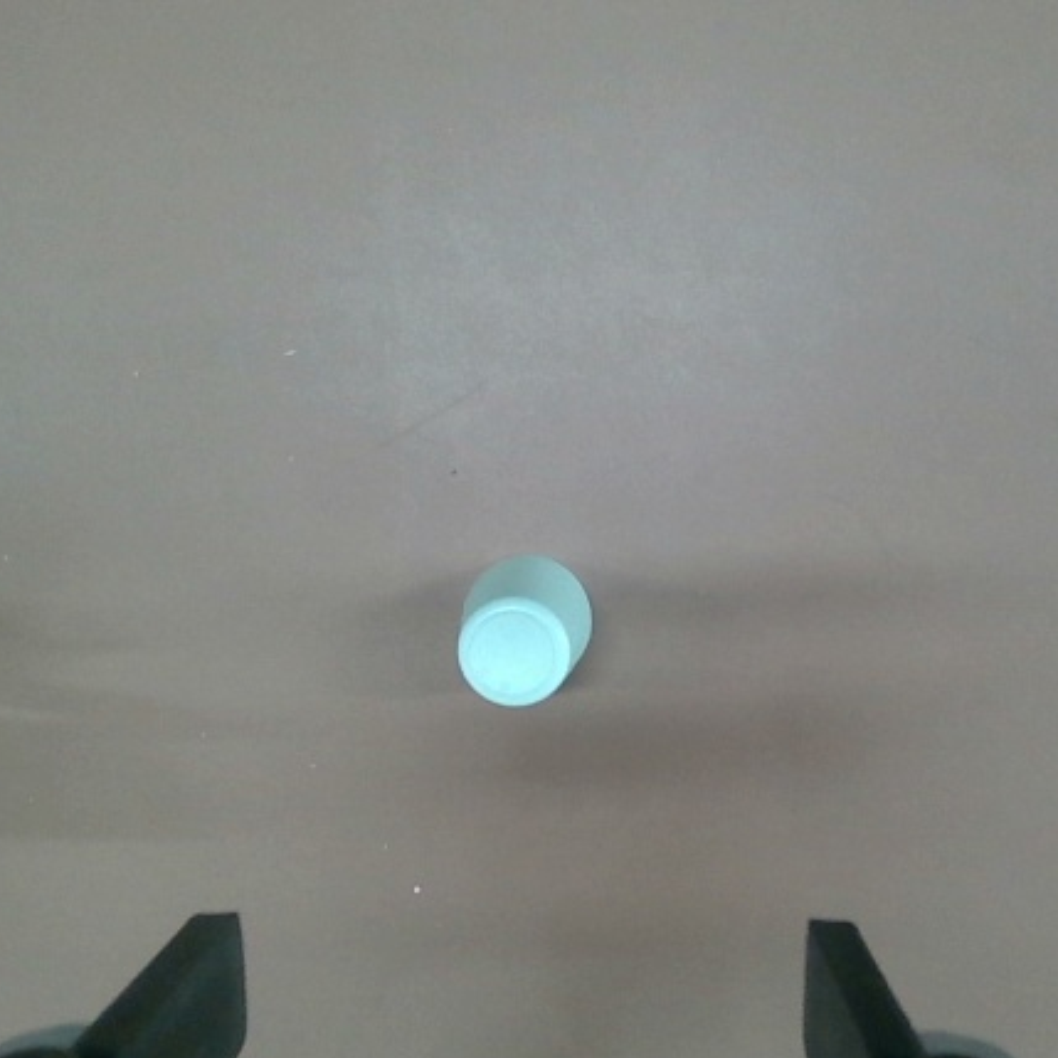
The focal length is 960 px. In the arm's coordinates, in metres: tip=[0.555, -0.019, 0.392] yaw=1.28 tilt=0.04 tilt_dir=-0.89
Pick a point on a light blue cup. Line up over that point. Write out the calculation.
Light blue cup: pixel (529, 610)
Where the gripper would land: (587, 600)
Gap right in the picture ≈ -0.027 m
Gap up in the picture ≈ 0.009 m
Picture right, in the arm's axes = (cos(yaw), sin(yaw)) = (cos(1.28), sin(1.28)) = (0.287, 0.958)
Picture up, in the arm's axes = (-sin(yaw), cos(yaw)) = (-0.958, 0.287)
Move = gap right × picture right + gap up × picture up = -0.027 × (0.287, 0.958) + 0.009 × (-0.958, 0.287) = (-0.016, -0.023) m
Target = tip + move = (0.555, -0.019) + (-0.016, -0.023) = (0.539, -0.042) m
Distance to move = √((-0.016)² + (-0.023)²) = 0.028 m
Lined up already (within 0.02 m)? 0.028 ≥ 0.02, so no
